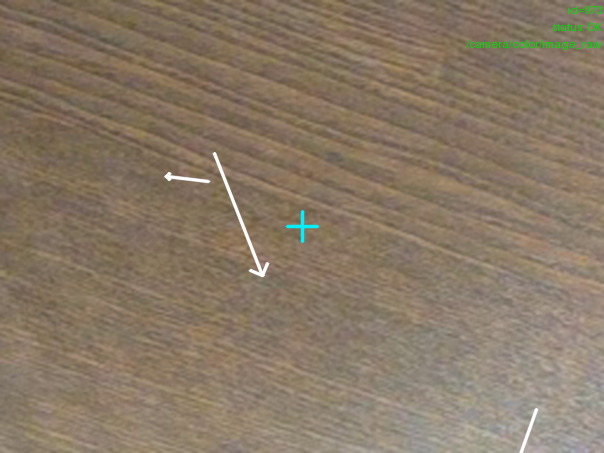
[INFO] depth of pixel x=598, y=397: 261 millimetres
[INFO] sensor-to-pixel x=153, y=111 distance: 253 millimetres
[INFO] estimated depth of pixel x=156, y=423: 255 millimetres
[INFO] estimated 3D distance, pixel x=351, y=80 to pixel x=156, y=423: 132 millimetres
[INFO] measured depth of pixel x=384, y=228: 257 millimetres
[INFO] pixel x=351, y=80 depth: 256 millimetres
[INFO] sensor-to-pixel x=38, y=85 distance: 251 millimetres
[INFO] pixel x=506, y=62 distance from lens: 258 millimetres
